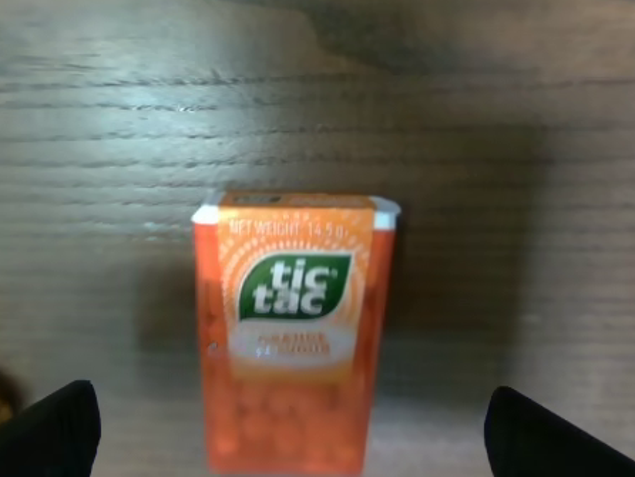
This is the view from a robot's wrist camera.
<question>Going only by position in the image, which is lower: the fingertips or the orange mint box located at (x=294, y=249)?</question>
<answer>In the image, the fingertips appear lower than the orange mint box located at (x=294, y=249).</answer>
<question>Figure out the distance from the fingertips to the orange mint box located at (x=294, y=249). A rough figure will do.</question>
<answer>4 cm away.</answer>
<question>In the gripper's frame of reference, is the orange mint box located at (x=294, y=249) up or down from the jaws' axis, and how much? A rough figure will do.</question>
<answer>Move 4 cm up.</answer>
